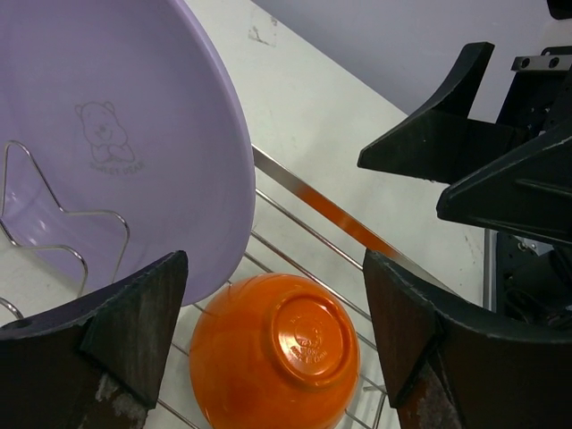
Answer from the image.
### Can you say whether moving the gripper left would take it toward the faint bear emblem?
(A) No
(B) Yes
(B) Yes

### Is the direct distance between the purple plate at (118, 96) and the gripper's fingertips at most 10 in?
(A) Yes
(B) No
(A) Yes

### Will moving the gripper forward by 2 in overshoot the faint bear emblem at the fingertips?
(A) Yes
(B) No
(B) No

